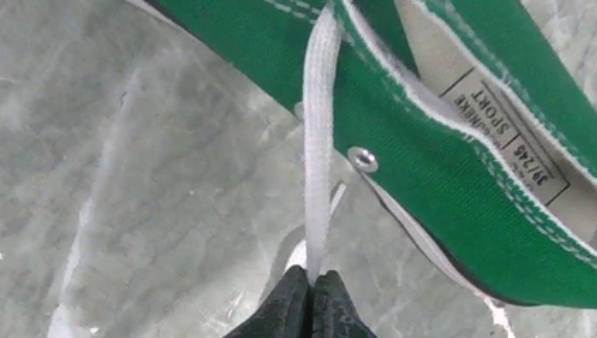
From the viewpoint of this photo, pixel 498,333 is 216 millimetres away.
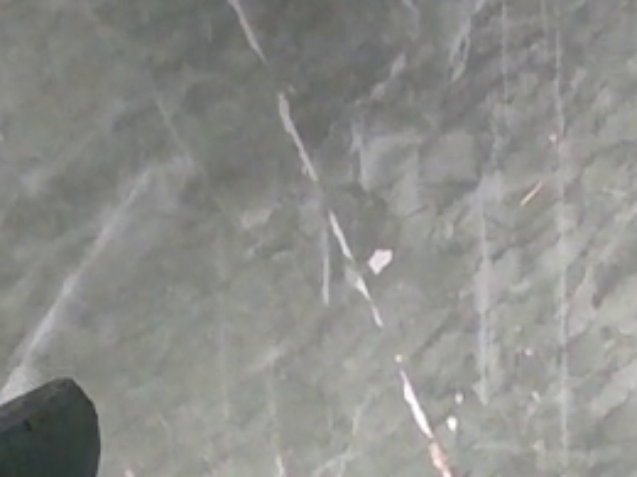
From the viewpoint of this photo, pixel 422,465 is 353 millimetres away.
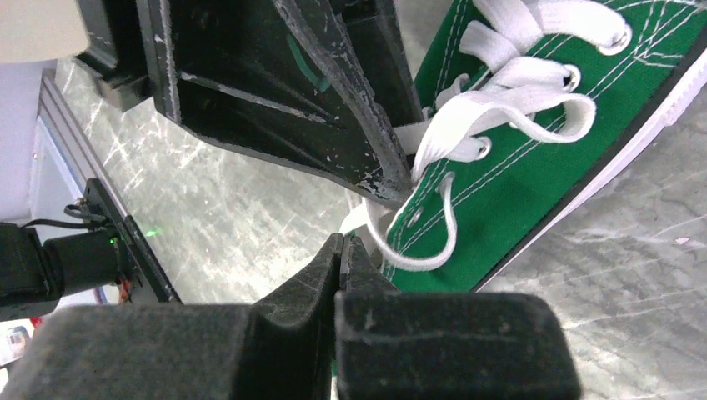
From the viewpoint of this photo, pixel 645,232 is 143 millimetres away.
